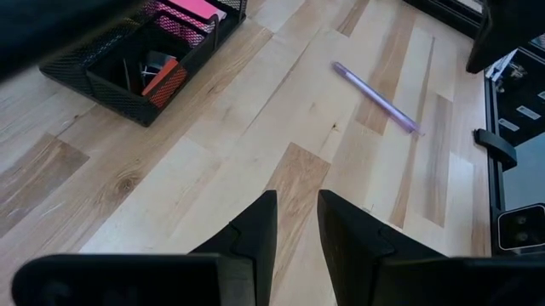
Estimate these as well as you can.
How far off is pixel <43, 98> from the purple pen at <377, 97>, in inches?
13.7
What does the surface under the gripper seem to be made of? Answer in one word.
Wood
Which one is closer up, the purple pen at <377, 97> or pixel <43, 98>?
pixel <43, 98>
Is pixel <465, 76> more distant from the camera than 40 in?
no
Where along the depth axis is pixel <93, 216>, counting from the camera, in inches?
7.7
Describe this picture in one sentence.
A black gripper points at a light wood-patterned surface where a purple pen lies near a black mesh organizer holding several items, with dark equipment along the right edge.
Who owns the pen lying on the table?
The photo doesn't show who owns the pen.
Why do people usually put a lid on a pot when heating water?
A lid traps heat and steam, so the water boils faster.
